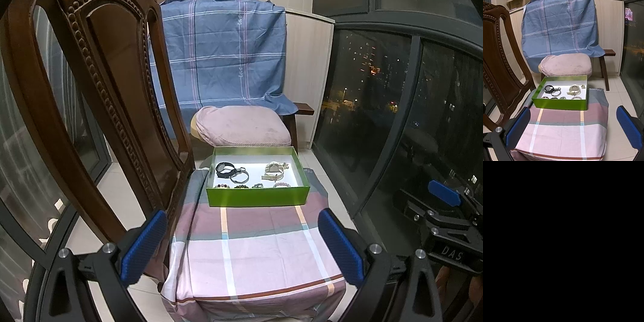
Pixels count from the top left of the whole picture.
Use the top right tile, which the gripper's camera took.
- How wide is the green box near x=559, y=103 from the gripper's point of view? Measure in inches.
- My estimate is 11.6 in.
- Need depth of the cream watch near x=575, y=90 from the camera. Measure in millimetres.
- Approximately 593 mm.
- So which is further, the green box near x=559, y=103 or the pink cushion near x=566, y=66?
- The pink cushion is the farther one.
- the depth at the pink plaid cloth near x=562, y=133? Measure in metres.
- About 0.377 m.
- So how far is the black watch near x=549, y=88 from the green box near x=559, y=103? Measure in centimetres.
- The distance is about 19.9 cm.
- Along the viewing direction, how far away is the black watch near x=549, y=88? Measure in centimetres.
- Roughly 63.4 cm.
